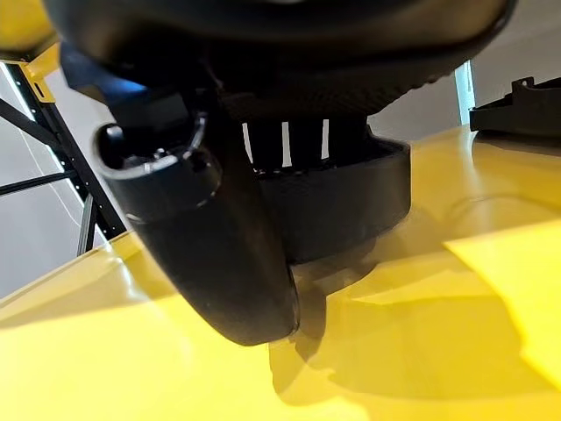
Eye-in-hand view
[INFO] real distance pixel (295, 353) to pixel (232, 336): 4.5 cm
[INFO] pixel (465, 286) z distance from camera: 11.8 cm
[INFO] measured depth of pixel (232, 336): 7.9 cm
[INFO] pixel (404, 205) camera depth: 9.6 cm
[INFO] spatial distance pixel (404, 205) to pixel (183, 281): 7.8 cm
[INFO] pixel (294, 338) z distance from camera: 11.6 cm
